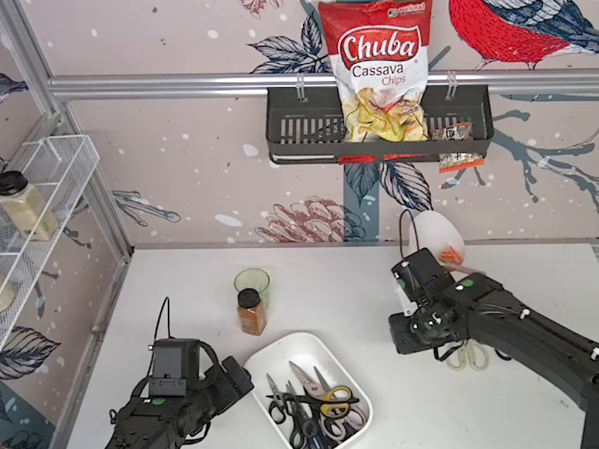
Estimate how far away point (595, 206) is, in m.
1.226
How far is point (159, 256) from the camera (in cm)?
124.2
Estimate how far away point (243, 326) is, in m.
1.058
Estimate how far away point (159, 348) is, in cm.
68.8
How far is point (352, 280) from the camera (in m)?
1.226
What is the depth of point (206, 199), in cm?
119.4
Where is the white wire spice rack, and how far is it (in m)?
(12, 242), 0.806 m
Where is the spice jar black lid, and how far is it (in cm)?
(22, 202), 74.4 cm
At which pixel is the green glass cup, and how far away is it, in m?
(249, 278), 1.097 m
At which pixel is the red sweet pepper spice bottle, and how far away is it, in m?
(252, 311), 1.017 m
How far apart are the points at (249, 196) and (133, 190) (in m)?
0.264
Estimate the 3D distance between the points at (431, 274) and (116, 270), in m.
0.864
